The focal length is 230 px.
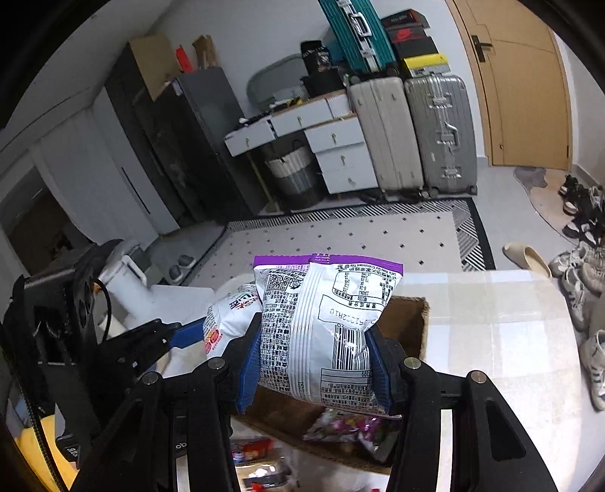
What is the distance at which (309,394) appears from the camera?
0.311 ft

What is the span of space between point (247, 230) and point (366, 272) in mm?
1992

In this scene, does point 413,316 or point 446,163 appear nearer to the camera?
point 413,316

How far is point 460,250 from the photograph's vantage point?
1010mm

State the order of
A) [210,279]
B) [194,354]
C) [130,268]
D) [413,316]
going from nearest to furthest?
[413,316] < [194,354] < [130,268] < [210,279]

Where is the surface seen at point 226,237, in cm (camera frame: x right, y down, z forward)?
(-80.1, -22.9, 205.5)

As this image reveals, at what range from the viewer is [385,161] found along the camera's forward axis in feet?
4.460

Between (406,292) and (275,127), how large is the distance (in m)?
1.511

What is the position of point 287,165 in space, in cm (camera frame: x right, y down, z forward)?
(-18.9, -73.0, 163.3)

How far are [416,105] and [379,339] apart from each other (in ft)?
4.693

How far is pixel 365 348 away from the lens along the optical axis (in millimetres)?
93

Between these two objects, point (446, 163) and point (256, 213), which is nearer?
point (446, 163)

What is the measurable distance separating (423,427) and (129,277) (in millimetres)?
1125

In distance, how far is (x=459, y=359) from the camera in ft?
0.794

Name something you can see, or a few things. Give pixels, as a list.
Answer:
- pink-and-purple packet (351, 423)

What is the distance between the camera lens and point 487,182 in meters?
1.277

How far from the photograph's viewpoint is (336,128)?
1.302 metres

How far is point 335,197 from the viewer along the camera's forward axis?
6.032 feet
